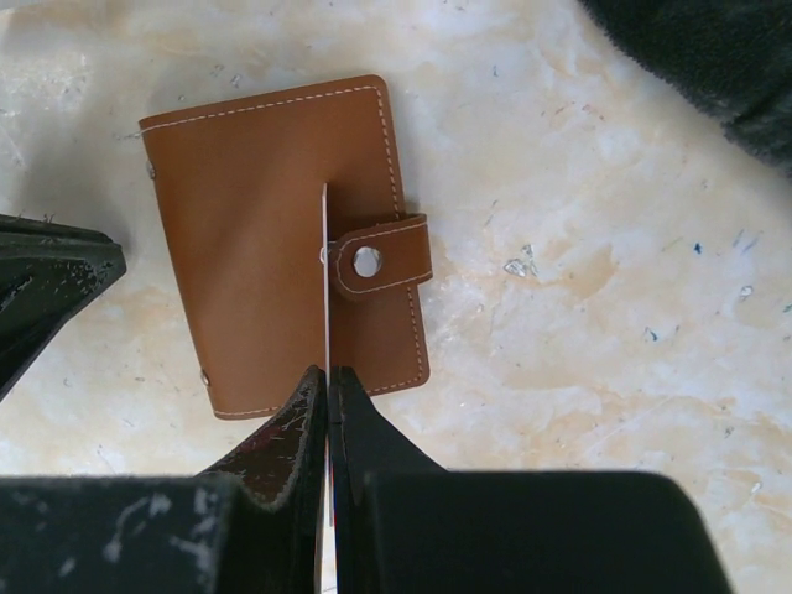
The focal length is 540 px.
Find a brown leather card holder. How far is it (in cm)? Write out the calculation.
Location: (249, 154)
Edges: (176, 275), (424, 220)
Size in the image = √((424 − 176)² + (275 − 220)²) = 254 px
Real size ≈ 8.3 cm
Distance from the camera = focal length × real size ÷ size in the image = 540 × 8.3 ÷ 254 = 17.6 cm
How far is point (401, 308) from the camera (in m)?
0.18
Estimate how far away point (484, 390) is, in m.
0.20
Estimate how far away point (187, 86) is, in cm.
17.4
